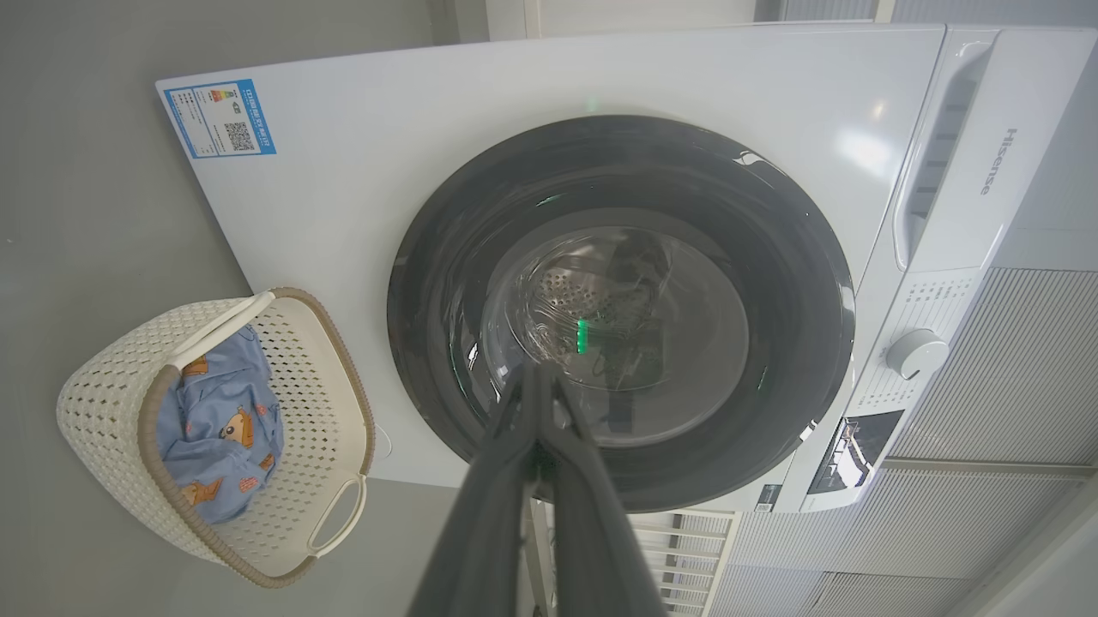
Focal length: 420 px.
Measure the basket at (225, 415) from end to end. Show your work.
Actual size ≈ 28.8 cm
Opposite edges: (153, 319), (327, 551)
Size in the image = √((327 − 153)² + (551 − 319)²) = 290 px
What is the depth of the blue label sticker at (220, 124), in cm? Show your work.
Actual size ≈ 6.3 cm
Opposite edges: (215, 83), (224, 155)
Size in the image = √((224 − 215)² + (155 − 83)²) = 73 px
Depth = focal length × actual size / size in the image = 420 × 6.3 / 73 = 36.2 cm
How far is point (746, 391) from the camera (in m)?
0.449
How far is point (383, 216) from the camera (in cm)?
40.5
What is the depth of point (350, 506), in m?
0.494
